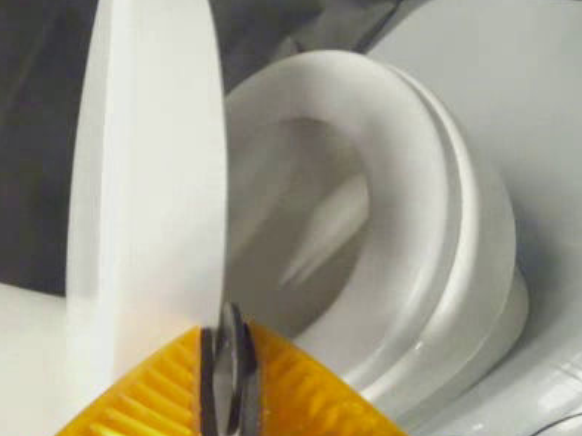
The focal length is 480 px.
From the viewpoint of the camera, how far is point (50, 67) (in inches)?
31.20

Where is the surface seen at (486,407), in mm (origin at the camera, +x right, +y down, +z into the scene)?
(266, 297, 543)

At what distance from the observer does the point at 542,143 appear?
0.645 metres

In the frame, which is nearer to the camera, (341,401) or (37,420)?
(341,401)

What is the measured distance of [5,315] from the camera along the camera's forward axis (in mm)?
479

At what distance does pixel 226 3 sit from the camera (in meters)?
0.910

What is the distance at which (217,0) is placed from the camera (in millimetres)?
897

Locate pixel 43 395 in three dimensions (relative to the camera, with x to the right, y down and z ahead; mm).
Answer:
(-248, 230, 422)

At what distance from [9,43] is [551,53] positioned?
983 mm

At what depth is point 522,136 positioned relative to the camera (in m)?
0.680

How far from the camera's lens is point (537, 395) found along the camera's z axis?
499 millimetres

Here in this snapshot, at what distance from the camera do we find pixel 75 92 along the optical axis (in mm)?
860

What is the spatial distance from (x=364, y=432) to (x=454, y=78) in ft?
2.859

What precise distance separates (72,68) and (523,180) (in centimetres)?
85.0

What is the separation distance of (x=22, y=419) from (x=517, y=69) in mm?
906

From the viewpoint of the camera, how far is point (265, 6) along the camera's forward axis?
0.957 m

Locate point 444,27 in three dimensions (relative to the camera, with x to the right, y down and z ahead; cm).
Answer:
(34.5, -45.0, 90.6)

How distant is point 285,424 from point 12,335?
491 millimetres

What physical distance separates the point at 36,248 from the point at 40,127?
369 millimetres
